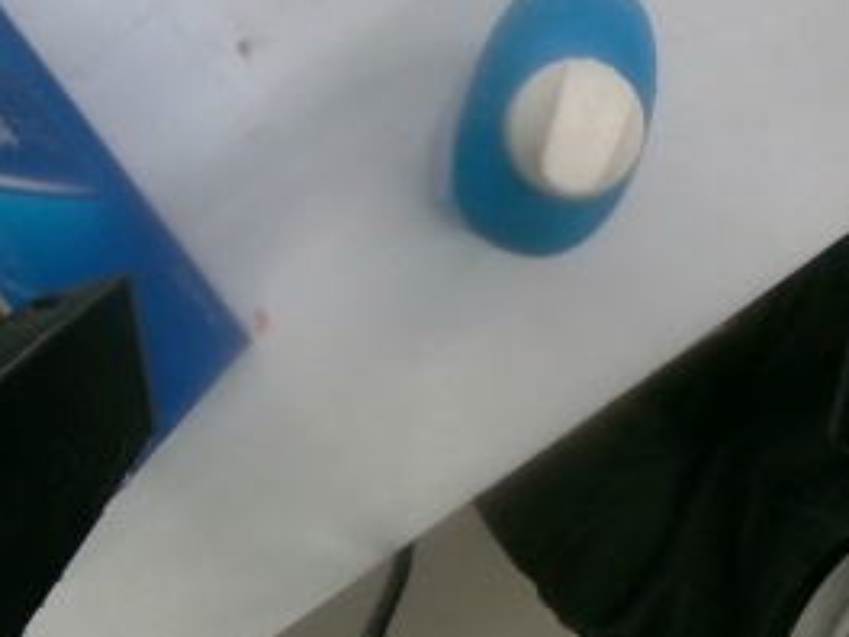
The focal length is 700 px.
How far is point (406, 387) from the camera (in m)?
0.369
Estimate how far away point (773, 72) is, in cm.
35.1
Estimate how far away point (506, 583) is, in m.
1.035
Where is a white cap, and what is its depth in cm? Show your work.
Position in the image: (574, 114)
Edges: (525, 178), (623, 80)
Size in pixels = √((623 − 525)² + (178 − 80)²) = 139 px
True size ≈ 3.2 cm
Distance = focal length × true size / size in pixels = 700 × 3.2 / 139 = 16.1 cm
